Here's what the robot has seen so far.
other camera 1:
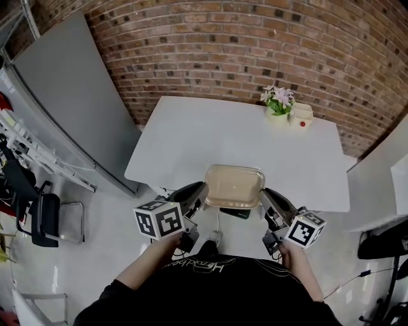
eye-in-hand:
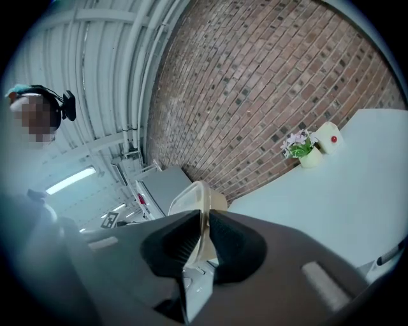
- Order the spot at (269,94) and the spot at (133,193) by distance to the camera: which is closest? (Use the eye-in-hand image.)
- The spot at (269,94).
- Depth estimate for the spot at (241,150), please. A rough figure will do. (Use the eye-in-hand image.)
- 0.68 m.
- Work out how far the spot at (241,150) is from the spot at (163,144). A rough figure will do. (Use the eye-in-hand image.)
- 1.14 m.
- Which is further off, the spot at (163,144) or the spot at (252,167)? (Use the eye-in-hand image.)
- The spot at (163,144).
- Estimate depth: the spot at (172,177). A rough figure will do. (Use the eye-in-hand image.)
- 1.05 m.
